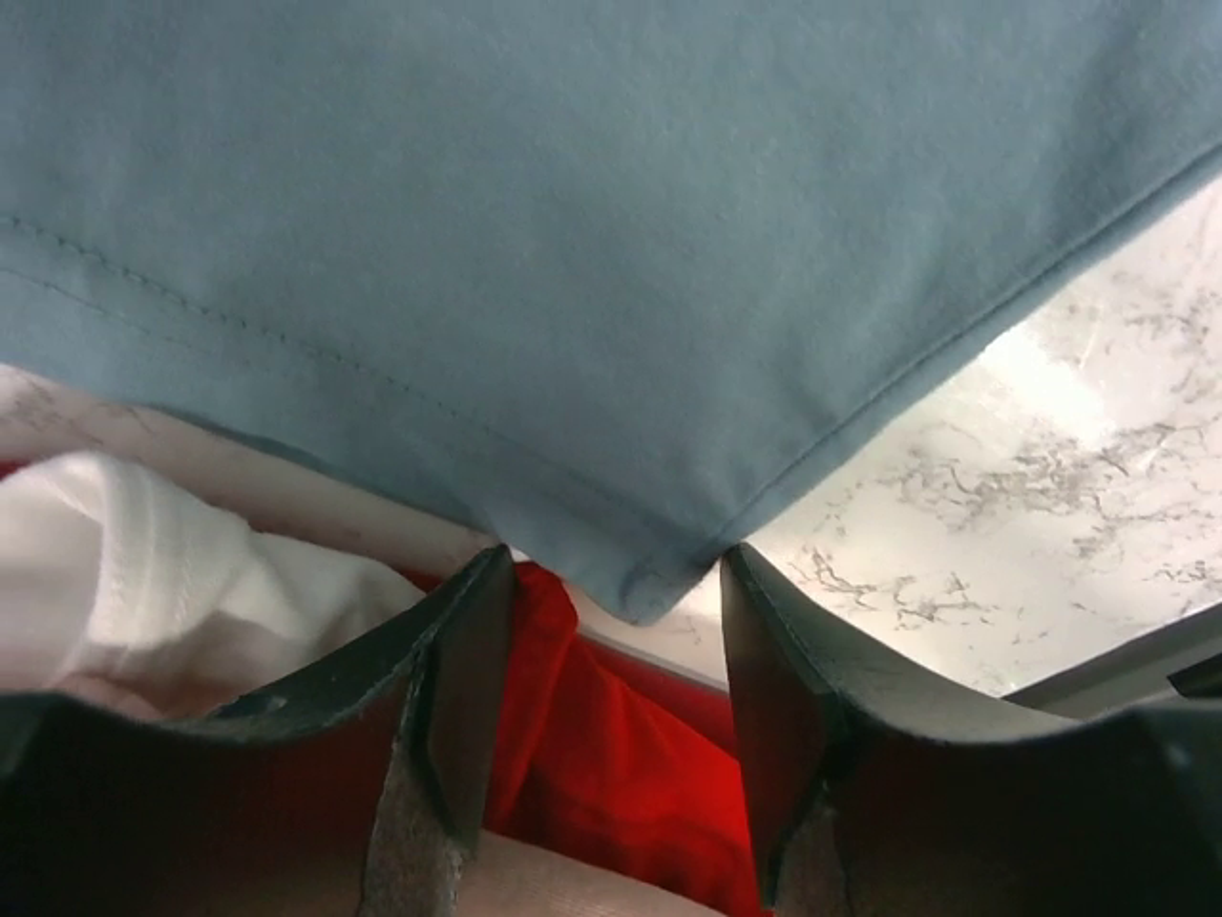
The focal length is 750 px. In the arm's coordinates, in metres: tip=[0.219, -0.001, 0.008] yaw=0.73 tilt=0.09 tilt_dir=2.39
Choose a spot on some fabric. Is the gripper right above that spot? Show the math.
Fabric: at (579, 276)
Spot straight below the gripper: (613, 555)
Error right in the image ≈ -0.004 m
Error up in the image ≈ 0.063 m
Image right, in the arm's axes = (cos(yaw), sin(yaw)) = (cos(0.73), sin(0.73)) = (0.745, 0.667)
Image up, in the arm's axes = (-sin(yaw), cos(yaw)) = (-0.667, 0.745)
Move = error right × image right + error up × image up = -0.004 × (0.745, 0.667) + 0.063 × (-0.667, 0.745) = (-0.045, 0.044) m
Target = tip + move = (0.219, -0.001) + (-0.045, 0.044) = (0.174, 0.043) m
Length of the move = √((-0.045)² + 0.044²) = 0.063 m
Lined up (within 0.02 m)? 0.063 ≥ 0.02, so no
